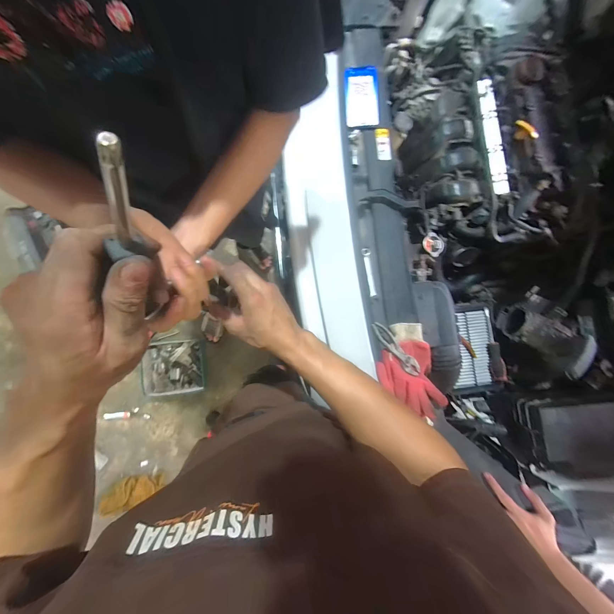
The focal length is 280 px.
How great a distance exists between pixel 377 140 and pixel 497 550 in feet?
2.408

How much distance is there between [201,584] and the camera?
15.5 cm

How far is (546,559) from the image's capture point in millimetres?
496

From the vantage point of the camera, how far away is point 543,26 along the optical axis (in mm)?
825

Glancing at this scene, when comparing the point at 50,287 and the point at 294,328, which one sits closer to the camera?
the point at 50,287

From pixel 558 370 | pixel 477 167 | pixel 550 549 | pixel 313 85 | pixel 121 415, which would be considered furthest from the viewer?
pixel 121 415

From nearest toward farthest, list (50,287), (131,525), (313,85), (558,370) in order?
(50,287) < (131,525) < (313,85) < (558,370)

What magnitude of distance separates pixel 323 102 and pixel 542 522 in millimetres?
961

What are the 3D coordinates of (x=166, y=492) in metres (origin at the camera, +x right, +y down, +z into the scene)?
(-0.115, 0.152, 0.225)

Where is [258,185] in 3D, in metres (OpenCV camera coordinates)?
(-0.071, -0.176, 0.401)

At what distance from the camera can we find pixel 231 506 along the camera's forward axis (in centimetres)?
20.2

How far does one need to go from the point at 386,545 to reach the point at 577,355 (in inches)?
27.31

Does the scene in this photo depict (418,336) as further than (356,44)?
No

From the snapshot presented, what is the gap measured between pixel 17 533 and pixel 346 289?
0.547m

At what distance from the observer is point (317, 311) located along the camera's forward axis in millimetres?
639

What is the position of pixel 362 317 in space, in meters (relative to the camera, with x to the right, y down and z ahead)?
(0.119, 0.023, 0.588)

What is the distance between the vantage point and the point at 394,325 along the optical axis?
1.985ft

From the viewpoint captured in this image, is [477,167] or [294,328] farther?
[477,167]

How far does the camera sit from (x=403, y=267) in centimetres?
63.6

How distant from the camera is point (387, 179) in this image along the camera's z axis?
0.652 metres

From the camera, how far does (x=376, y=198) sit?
63.8 cm

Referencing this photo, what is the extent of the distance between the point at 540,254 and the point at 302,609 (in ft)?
3.684

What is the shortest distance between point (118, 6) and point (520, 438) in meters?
1.008
